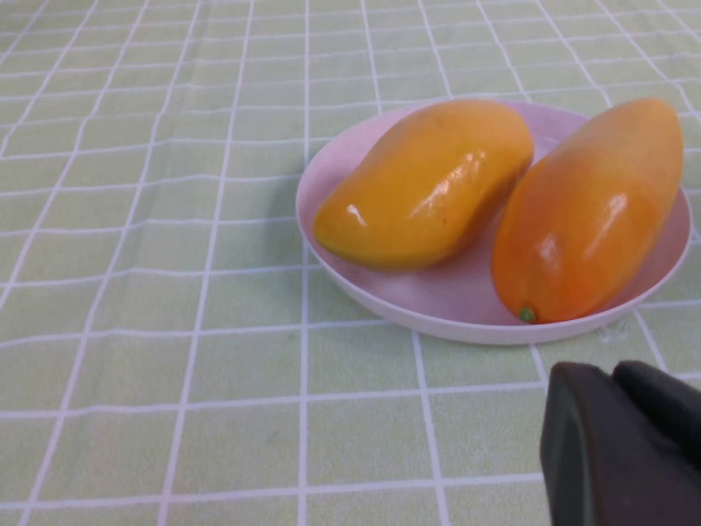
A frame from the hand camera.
Prompt: The mango at column 441, row 172 width? (Unit: centimetres) Return JSON.
Response: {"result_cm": 6.2}

Prompt: What depth would a depth sensor at the camera report for the pink plate? (Unit: centimetres) Return JSON.
Response: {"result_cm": 29.0}

Prompt: What depth does the camera see the mango at column 441, row 172 at? (Unit: centimetres) Return JSON.
Response: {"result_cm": 27.8}

